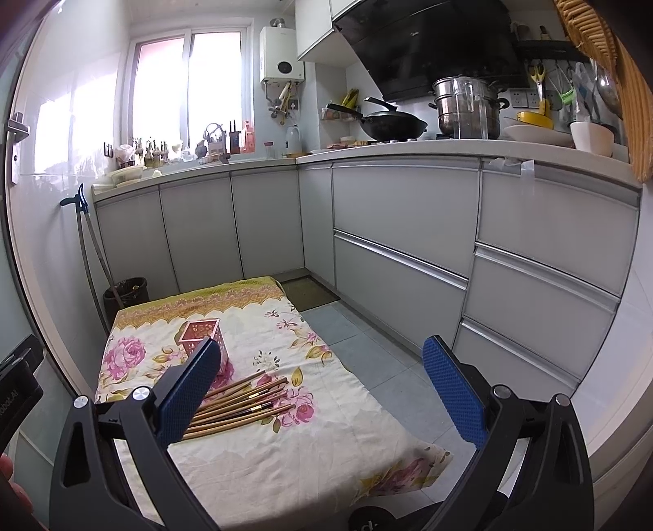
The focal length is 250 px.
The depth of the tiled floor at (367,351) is 0.978m.
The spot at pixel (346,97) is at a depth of 1.496m.
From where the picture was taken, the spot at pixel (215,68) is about 1.433m away.
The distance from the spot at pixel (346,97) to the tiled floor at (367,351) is 1.652m.
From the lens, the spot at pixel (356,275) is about 1.119m away.
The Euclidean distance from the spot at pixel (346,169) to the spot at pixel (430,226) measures 0.475m.
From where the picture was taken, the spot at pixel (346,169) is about 0.993m away.
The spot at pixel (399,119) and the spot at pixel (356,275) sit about 0.737m from each other.
